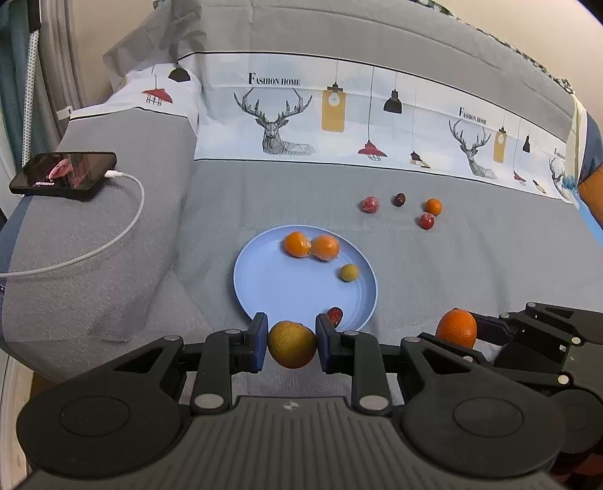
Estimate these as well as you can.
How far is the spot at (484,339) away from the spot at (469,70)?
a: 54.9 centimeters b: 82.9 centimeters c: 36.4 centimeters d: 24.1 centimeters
b
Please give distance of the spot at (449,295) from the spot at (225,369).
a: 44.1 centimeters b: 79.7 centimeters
a
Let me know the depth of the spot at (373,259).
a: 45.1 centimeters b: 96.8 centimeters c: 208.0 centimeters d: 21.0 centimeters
a
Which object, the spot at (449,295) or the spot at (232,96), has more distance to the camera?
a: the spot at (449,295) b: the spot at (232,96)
b
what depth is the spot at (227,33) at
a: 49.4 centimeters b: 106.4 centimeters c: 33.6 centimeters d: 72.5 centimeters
a
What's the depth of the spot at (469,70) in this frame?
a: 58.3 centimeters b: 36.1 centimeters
a
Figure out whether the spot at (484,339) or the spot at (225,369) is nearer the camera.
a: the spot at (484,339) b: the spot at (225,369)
b
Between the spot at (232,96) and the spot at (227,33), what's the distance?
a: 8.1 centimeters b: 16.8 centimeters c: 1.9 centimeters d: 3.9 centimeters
b
